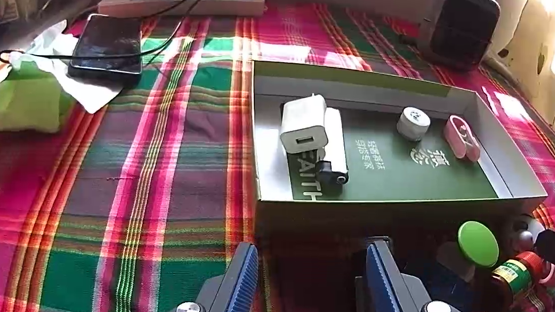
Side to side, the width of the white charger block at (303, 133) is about 31 millimetres.
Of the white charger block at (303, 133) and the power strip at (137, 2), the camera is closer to the white charger block.
